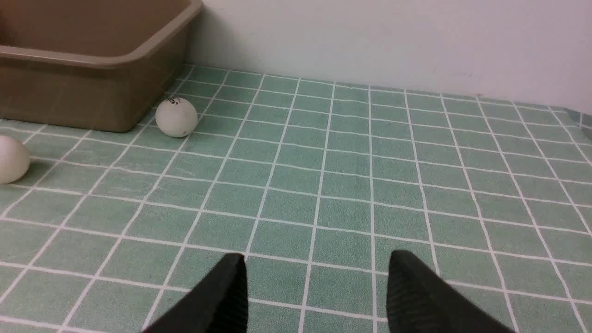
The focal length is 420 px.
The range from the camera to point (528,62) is 0.550m.
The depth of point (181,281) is 0.294m.
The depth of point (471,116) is 0.536m.
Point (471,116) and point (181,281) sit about 0.412m from each other.
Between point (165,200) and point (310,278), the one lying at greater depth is point (165,200).
